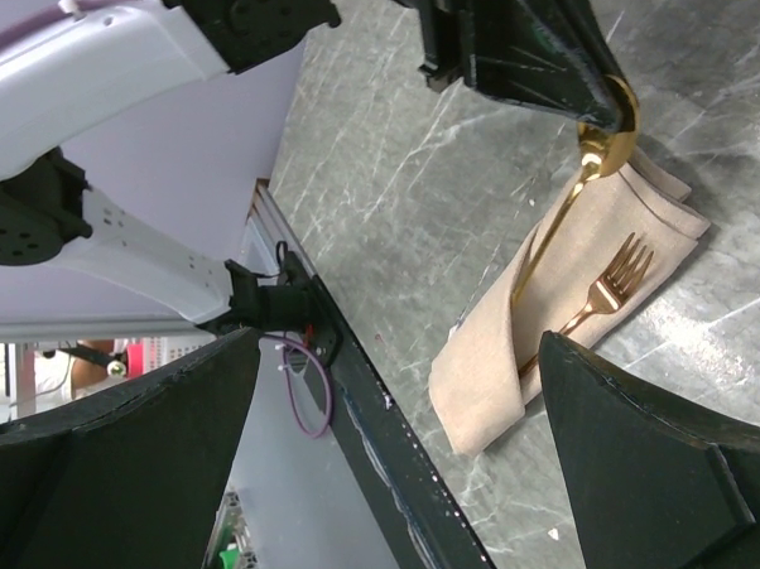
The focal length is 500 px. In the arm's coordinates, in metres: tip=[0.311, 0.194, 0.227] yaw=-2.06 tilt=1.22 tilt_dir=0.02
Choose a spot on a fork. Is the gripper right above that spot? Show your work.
Fork: pixel (619, 283)
Where the gripper would land: (714, 335)
Gap right in the picture ≈ -0.045 m
Gap up in the picture ≈ 0.031 m
Picture right, in the arm's axes = (cos(yaw), sin(yaw)) = (cos(-2.06), sin(-2.06)) = (-0.470, -0.883)
Picture up, in the arm's axes = (-sin(yaw), cos(yaw)) = (0.883, -0.470)
Move = gap right · picture right + gap up · picture up = -0.045 · (-0.470, -0.883) + 0.031 · (0.883, -0.470) = (0.049, 0.025) m
New position = tip + move = (0.311, 0.194) + (0.049, 0.025) = (0.360, 0.219) m
Length of the move = √(0.049² + 0.025²) = 0.055 m
Lined up (within 0.02 m)? 0.055 ≥ 0.02, so no
